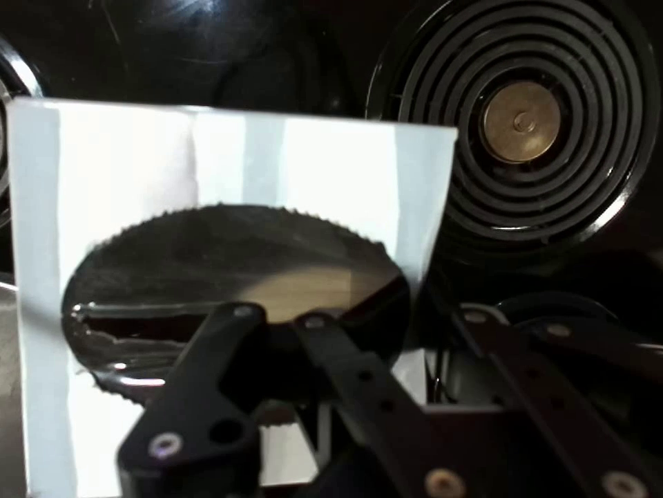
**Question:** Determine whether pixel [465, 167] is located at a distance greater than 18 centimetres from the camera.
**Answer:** Yes

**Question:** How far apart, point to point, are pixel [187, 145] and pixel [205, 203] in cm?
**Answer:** 1.7

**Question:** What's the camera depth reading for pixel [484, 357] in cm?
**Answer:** 10.8

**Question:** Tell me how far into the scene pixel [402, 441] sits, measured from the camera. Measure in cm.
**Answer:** 7.8

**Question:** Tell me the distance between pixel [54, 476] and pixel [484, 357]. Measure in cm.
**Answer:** 13.7

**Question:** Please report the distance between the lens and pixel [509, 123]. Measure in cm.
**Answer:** 39.2

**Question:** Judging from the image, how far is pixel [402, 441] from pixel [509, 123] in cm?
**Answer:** 36.1

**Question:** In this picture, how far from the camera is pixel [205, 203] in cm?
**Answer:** 14.3

